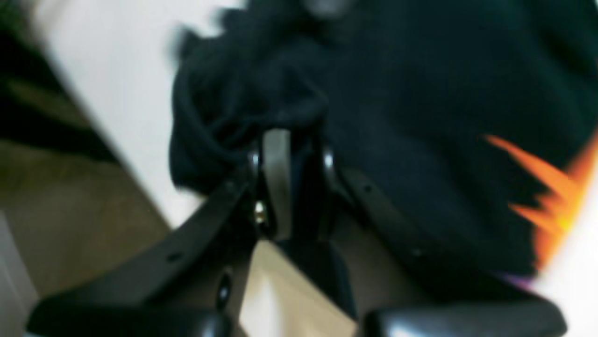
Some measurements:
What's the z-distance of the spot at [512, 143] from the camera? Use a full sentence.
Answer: The range from the camera to the spot at [512, 143] is 0.101 meters.
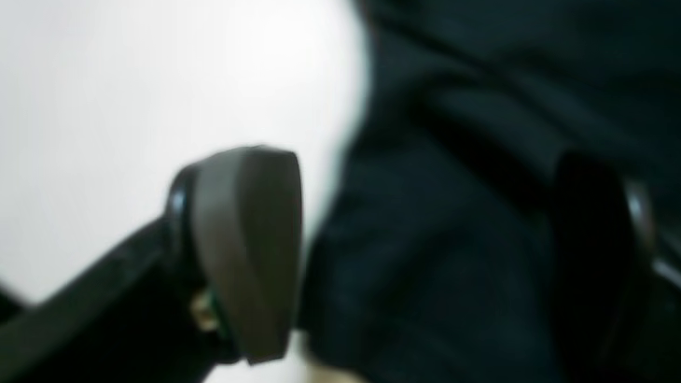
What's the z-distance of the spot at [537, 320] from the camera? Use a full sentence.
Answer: The range from the camera to the spot at [537, 320] is 0.124 meters.
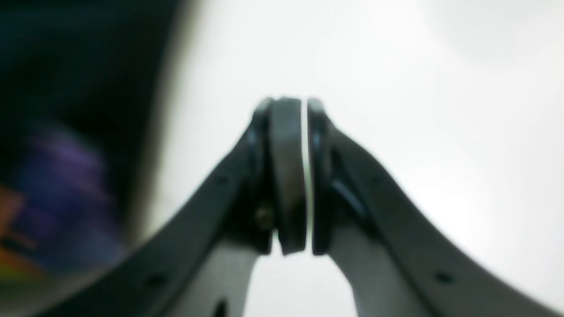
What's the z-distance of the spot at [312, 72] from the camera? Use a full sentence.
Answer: The range from the camera to the spot at [312, 72] is 0.215 meters.
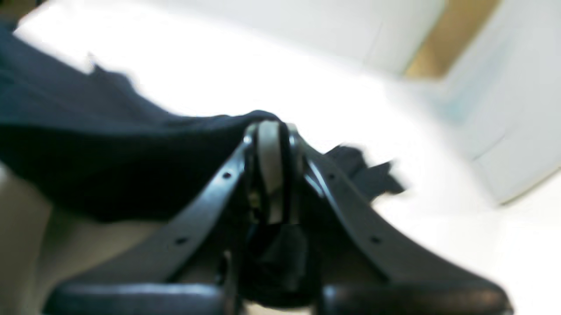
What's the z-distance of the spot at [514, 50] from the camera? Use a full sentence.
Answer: The range from the camera to the spot at [514, 50] is 0.425 meters.
